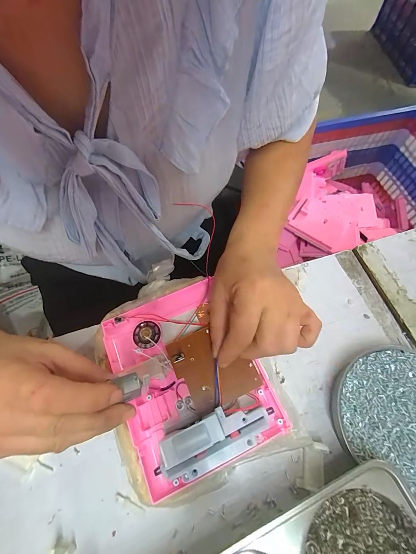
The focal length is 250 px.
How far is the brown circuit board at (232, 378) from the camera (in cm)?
24.5
